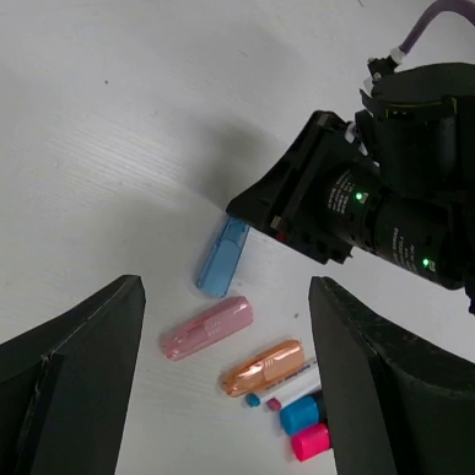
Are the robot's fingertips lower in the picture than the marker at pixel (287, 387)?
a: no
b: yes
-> a: no
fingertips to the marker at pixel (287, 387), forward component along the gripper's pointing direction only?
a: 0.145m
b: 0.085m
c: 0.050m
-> b: 0.085m
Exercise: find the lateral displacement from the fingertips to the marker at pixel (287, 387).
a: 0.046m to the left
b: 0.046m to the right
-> b: 0.046m to the right
